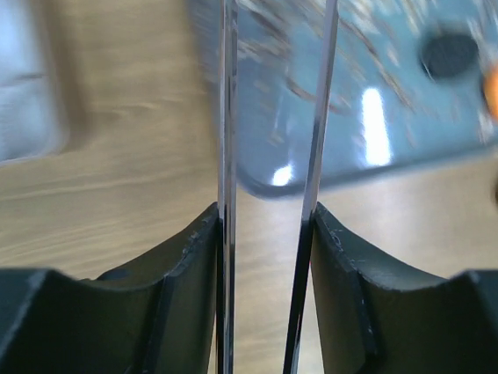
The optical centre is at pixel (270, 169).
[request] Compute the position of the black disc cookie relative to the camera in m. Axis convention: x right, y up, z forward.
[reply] (0.154, 0.099, 0.293)
